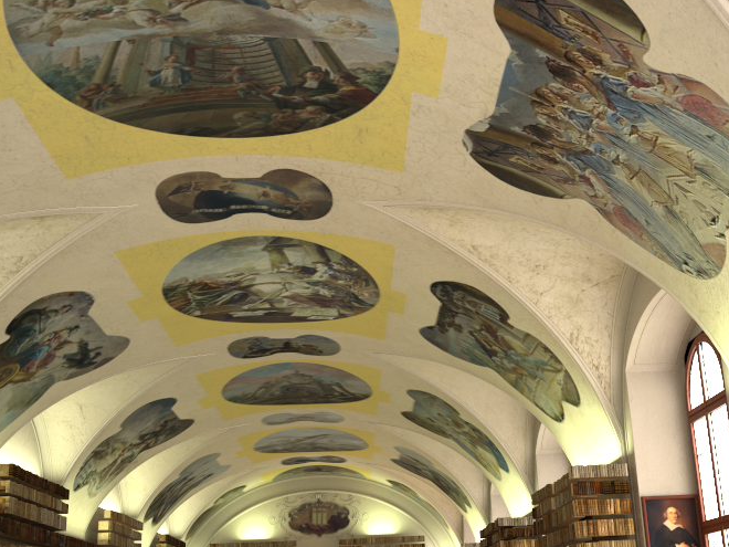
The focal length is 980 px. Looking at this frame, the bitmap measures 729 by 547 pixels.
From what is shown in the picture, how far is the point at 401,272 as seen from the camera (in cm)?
1600

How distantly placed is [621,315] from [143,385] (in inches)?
441

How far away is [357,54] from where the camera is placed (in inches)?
404

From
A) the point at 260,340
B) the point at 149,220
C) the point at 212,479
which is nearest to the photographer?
the point at 149,220

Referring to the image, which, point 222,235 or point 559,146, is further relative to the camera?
point 222,235

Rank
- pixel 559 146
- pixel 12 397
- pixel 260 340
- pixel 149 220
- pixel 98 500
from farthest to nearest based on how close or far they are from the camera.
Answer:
1. pixel 98 500
2. pixel 260 340
3. pixel 12 397
4. pixel 149 220
5. pixel 559 146

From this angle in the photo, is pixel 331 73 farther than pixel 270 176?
No

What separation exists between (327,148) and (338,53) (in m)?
2.20

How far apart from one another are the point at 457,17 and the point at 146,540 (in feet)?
87.3

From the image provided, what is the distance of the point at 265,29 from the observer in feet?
32.9

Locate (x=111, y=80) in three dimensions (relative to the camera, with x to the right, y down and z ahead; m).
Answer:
(-2.72, -2.07, 10.75)

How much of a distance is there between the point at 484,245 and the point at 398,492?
88.5ft

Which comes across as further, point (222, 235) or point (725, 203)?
point (222, 235)

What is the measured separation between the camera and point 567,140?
33.8ft

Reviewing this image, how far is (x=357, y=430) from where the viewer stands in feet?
98.5

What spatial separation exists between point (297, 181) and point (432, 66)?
373cm

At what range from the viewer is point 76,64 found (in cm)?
1037

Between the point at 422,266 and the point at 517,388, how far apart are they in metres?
4.19

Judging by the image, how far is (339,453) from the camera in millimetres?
34712

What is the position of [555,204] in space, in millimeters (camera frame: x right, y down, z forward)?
(2270, -814, 11636)

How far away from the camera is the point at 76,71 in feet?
34.4

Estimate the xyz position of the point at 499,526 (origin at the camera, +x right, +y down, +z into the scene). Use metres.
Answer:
(3.08, 5.77, 21.99)

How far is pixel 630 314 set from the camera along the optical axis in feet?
48.0
